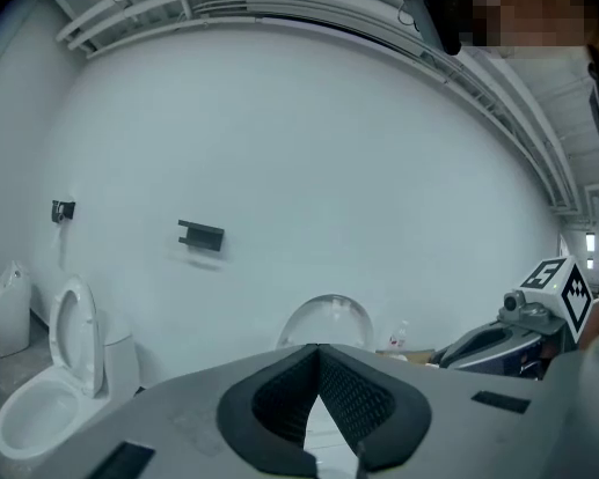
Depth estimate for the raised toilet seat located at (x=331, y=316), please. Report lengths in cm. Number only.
52.6

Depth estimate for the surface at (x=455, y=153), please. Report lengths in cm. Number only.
86.5

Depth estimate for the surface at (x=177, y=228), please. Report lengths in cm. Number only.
69.8

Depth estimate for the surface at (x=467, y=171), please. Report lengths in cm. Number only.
87.4

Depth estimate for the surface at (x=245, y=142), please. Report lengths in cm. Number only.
73.6

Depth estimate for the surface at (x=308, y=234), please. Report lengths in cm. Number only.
75.1

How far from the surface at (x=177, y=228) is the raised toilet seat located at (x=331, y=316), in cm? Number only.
73.0

